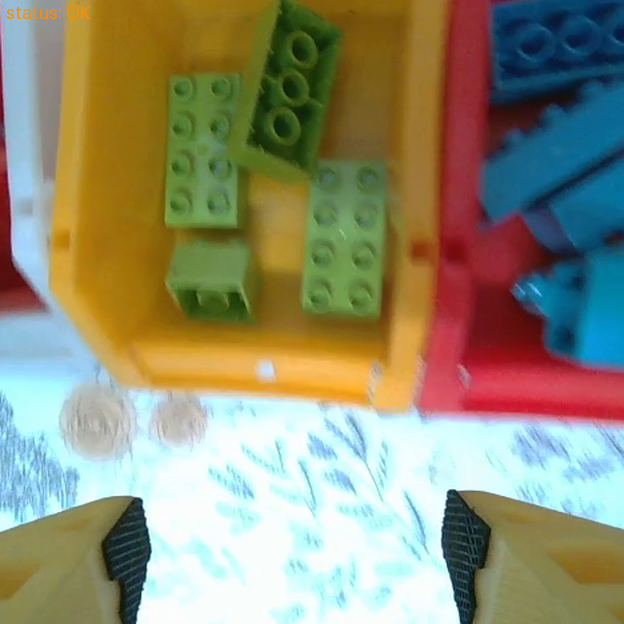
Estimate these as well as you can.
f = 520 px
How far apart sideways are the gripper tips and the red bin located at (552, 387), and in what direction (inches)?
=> 3.5 inches to the right to line up with the red bin located at (552, 387).
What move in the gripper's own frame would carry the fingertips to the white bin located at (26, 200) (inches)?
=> 3.4 inches to the left, 1.4 inches up and 4.0 inches forward, gripper frame.
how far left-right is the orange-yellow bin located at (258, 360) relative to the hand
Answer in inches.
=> 0.5 inches to the left or so.
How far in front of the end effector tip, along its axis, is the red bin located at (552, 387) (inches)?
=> The red bin located at (552, 387): 3.2 inches.
